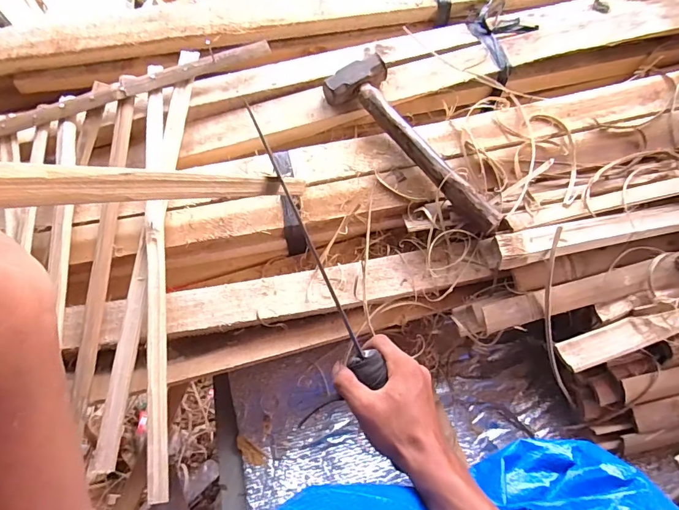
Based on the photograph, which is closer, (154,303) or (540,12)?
(154,303)

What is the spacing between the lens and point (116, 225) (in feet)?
1.64

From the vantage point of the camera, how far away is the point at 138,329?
47.2cm

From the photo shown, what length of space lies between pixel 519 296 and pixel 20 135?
24.33 inches

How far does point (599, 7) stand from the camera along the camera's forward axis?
59.2cm

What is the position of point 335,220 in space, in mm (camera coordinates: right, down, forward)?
(-5, -43, 523)

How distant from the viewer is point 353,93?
1.749 feet

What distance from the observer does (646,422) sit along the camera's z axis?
1.521 feet

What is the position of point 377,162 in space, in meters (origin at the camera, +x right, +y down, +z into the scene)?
(0.046, -0.114, 0.521)

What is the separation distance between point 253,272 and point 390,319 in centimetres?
18.5

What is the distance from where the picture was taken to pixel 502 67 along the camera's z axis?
555 mm

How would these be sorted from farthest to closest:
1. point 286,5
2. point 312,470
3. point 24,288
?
point 286,5 → point 312,470 → point 24,288

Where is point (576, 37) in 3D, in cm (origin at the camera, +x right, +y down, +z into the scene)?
(31.6, -29.0, 56.3)

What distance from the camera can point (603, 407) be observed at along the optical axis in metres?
0.47

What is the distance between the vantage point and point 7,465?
0.15 m

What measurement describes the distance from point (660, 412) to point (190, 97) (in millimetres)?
662

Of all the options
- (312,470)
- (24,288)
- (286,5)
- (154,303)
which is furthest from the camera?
(286,5)

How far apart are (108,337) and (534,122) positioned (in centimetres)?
57.1

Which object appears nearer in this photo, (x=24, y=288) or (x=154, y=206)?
(x=24, y=288)

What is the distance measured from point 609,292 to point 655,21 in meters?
0.38

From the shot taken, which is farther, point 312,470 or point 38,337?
point 312,470

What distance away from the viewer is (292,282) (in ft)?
1.65

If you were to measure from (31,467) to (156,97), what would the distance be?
18.65 inches
